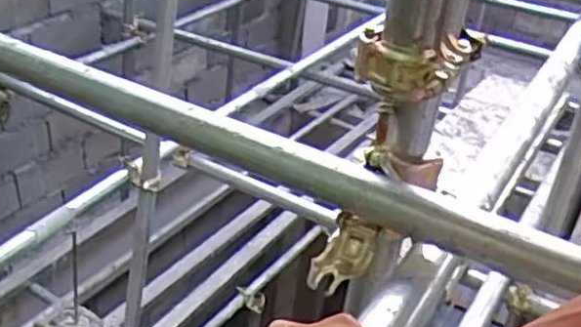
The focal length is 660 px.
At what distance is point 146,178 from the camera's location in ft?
5.645

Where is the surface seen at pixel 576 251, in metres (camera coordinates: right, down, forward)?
(0.235, 0.072, 0.566)

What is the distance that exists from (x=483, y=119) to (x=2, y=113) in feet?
5.628

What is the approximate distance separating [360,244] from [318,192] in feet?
0.215

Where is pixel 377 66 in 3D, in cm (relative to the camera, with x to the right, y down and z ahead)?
(7.1, -8.0, 55.3)

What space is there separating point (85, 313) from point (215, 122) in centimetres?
118.0

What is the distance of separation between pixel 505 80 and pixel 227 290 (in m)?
1.413

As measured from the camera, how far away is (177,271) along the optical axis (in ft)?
9.528

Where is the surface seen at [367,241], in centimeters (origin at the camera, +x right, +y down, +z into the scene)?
(7.4, 7.5, 64.8)

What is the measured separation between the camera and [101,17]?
2615 mm

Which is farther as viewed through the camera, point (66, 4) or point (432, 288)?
point (66, 4)

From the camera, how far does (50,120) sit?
2.567 meters

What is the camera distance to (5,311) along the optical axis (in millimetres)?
2630

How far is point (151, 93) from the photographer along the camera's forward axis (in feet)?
2.335

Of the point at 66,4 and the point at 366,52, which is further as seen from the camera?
the point at 66,4

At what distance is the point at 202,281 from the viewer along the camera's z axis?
9.456 ft

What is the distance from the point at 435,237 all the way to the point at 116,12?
2319 millimetres

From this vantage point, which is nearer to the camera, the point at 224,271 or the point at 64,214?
the point at 64,214

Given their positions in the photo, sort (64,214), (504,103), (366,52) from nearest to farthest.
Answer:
(366,52) → (64,214) → (504,103)

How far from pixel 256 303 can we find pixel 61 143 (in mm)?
1063

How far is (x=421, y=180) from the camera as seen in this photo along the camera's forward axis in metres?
0.657

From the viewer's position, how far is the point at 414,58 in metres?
0.535

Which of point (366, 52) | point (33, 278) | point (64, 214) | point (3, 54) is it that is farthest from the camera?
point (33, 278)
